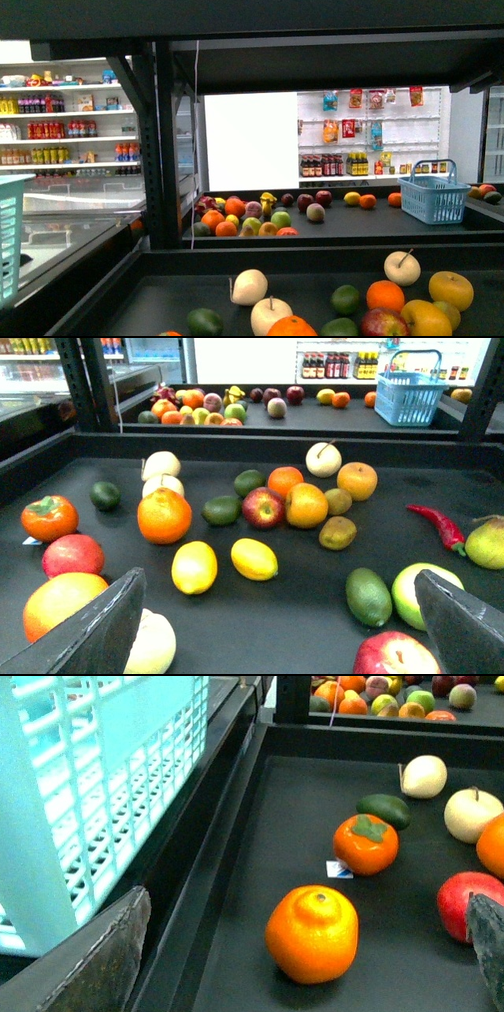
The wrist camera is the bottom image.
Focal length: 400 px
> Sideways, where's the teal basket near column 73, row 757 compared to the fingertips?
11.5 centimeters left
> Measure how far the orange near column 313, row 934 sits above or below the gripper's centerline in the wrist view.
23.5 centimeters down
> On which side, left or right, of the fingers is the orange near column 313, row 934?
right
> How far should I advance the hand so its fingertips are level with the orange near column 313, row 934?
21.6 centimeters
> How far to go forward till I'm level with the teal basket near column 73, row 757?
12.4 centimeters
